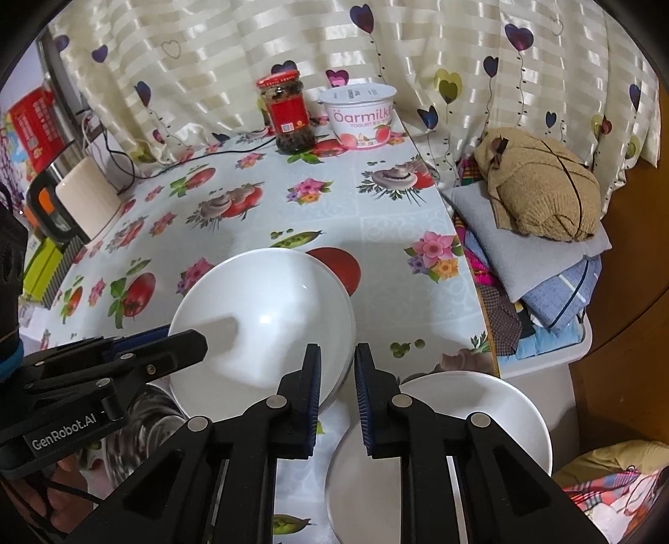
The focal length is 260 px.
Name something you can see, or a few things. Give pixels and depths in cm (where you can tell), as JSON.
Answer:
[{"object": "white bowl", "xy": [259, 318], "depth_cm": 17.2}, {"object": "steel bowl", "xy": [133, 418]}, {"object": "electric kettle", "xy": [87, 201]}]

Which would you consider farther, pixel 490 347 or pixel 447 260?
pixel 447 260

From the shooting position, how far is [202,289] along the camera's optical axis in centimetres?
15.2

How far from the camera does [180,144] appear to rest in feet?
1.477

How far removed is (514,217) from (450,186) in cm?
17.4

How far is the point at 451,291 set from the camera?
19.2cm

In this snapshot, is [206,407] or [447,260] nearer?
[206,407]

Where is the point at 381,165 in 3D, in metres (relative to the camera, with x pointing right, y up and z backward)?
(0.063, 0.157, -0.312)

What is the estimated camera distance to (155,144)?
1.493 feet

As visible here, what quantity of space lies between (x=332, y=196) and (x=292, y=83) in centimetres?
18.7

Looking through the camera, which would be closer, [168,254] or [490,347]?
[490,347]

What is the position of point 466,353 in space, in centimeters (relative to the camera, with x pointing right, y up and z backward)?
(9.5, -5.0, -16.2)

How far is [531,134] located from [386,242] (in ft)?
1.567

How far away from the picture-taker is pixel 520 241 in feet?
1.233

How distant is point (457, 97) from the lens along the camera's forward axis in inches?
14.02

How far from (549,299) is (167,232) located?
679mm

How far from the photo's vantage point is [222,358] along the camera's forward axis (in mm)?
157

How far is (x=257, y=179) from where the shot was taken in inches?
13.64
